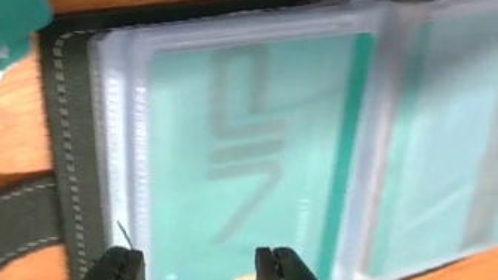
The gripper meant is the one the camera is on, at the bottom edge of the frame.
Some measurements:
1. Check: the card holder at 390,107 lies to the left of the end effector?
Nope.
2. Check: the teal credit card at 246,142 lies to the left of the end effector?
Nope.
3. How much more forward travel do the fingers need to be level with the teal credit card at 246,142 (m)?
0.045 metres.
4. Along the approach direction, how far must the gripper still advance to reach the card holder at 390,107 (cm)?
5.8 centimetres.
